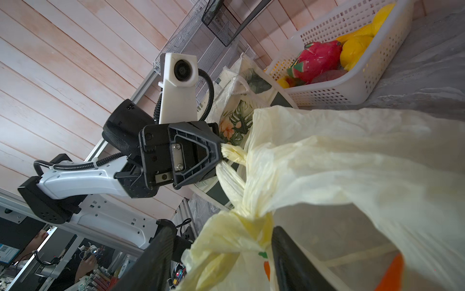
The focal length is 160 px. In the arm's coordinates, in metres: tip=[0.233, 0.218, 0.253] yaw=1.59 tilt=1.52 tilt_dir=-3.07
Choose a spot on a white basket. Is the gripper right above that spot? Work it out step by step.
White basket: pixel (347, 90)
Where the gripper would land: (240, 247)
Gap right in the image ≈ 0.172 m
Gap up in the image ≈ 0.248 m
Image right, in the arm's axes = (cos(yaw), sin(yaw)) = (cos(1.59), sin(1.59)) = (-0.019, 1.000)
Image up, in the arm's axes = (-sin(yaw), cos(yaw)) = (-1.000, -0.019)
Move = gap right × image right + gap up × image up = 0.172 × (-0.019, 1.000) + 0.248 × (-1.000, -0.019) = (-0.251, 0.167) m
Goal = tip + move = (0.233, 0.218) + (-0.251, 0.167) = (-0.018, 0.385) m
Length of the move = √((-0.251)² + 0.167²) = 0.301 m
Lined up (within 0.02 m)? 0.301 ≥ 0.02, so no
